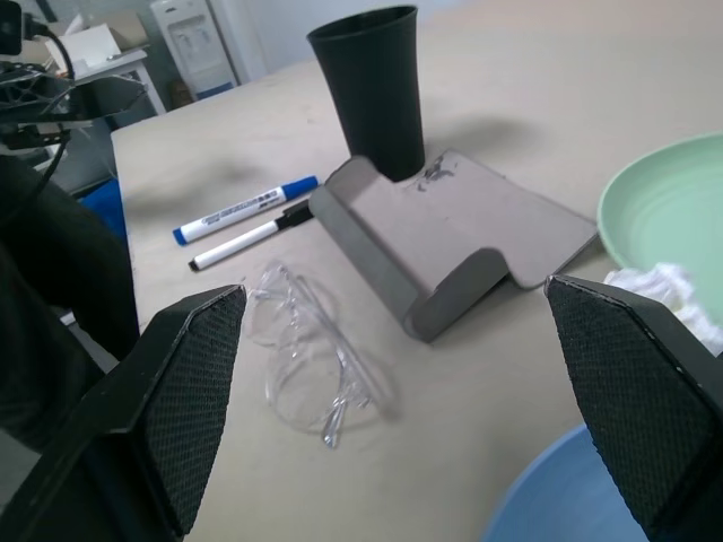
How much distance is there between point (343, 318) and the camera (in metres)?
0.254

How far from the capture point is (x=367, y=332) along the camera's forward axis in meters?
0.241

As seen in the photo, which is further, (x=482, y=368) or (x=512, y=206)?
(x=512, y=206)

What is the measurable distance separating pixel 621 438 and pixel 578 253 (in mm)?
182

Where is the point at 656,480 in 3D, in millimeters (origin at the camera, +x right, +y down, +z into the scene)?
(45, 31, 66)

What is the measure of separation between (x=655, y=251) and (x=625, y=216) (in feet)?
0.096

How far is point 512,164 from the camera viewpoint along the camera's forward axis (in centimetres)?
33.8

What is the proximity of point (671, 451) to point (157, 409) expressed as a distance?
0.237 feet

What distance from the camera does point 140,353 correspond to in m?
0.067

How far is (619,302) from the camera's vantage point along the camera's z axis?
0.251 ft

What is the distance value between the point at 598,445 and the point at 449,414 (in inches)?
4.42

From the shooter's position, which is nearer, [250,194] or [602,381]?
[602,381]

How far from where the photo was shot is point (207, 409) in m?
0.078

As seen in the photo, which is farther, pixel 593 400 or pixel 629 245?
pixel 629 245

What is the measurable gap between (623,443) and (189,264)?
1.019 ft

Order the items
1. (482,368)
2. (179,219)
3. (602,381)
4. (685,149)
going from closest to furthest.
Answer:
(602,381) → (482,368) → (685,149) → (179,219)

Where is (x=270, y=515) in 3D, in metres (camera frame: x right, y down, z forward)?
(-0.034, 0.098, 0.177)

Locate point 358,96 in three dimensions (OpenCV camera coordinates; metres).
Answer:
(0.002, -0.126, 0.322)

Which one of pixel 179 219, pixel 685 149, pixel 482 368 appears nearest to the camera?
pixel 482 368

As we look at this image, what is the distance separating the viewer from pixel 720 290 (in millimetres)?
198

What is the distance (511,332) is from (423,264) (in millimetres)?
55

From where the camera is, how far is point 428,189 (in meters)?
0.328

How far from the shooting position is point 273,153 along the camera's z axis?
484mm
